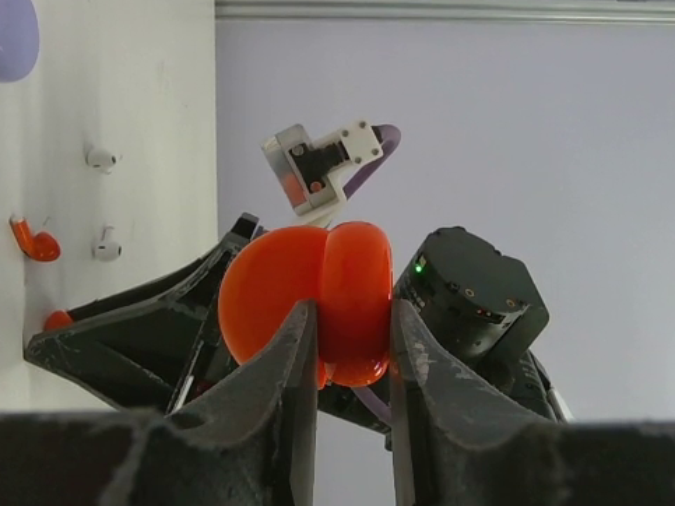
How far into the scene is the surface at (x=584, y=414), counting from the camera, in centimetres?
89.1 centimetres.

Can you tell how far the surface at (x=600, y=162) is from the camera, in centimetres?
88.5 centimetres.

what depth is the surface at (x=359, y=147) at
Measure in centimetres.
25.2 centimetres.

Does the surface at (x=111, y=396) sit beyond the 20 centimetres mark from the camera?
Yes.

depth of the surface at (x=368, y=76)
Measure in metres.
0.865 metres.

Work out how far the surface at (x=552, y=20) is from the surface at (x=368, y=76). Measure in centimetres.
32.0 centimetres.

